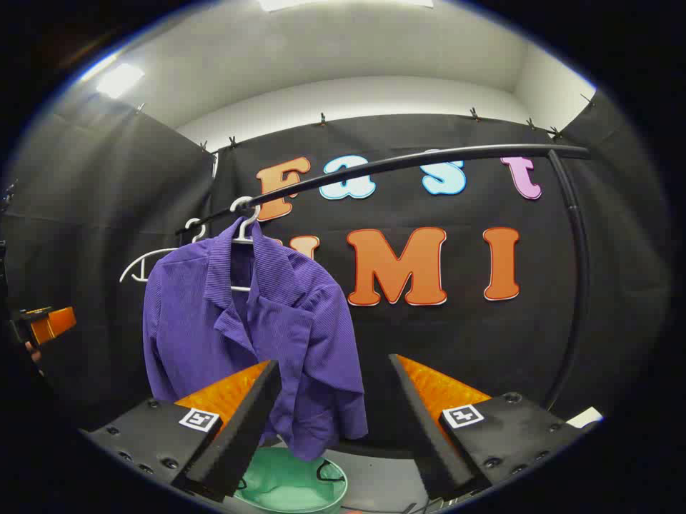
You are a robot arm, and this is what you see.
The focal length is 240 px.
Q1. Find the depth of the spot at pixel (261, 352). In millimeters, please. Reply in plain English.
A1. Maybe 398 millimetres.

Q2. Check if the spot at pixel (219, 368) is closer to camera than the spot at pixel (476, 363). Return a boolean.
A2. True

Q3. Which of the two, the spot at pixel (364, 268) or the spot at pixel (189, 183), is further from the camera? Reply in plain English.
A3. The spot at pixel (189, 183).

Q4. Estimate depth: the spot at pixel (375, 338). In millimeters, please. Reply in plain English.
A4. Somewhere near 840 millimetres.

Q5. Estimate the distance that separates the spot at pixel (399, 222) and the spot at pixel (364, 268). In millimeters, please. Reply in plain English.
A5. My estimate is 252 millimetres.

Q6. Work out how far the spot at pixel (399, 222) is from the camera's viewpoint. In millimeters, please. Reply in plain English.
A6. Somewhere near 884 millimetres.

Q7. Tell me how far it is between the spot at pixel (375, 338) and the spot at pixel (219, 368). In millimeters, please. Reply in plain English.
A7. That's roughly 622 millimetres.

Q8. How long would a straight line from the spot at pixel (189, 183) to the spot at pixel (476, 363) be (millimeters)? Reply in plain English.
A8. My estimate is 1773 millimetres.

